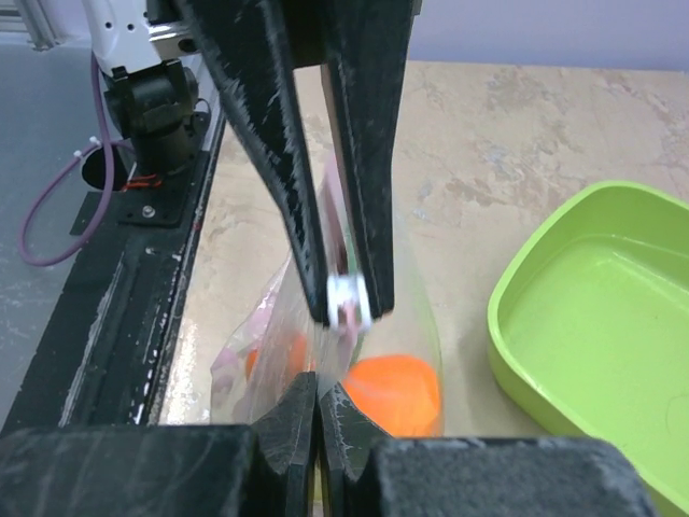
farther of the surface at 43,78 and the surface at 365,38: The surface at 43,78
the surface at 136,401 camera depth: 399 mm
the surface at 616,420 depth value: 417 mm
the surface at 503,221 / the surface at 616,420 distance: 237 mm
the surface at 548,331 z distance from camera: 465 mm
depth to the surface at 503,221: 554 mm
the surface at 239,262 distance from viewpoint: 499 mm
Distance (the surface at 239,262, the surface at 136,401): 172 mm
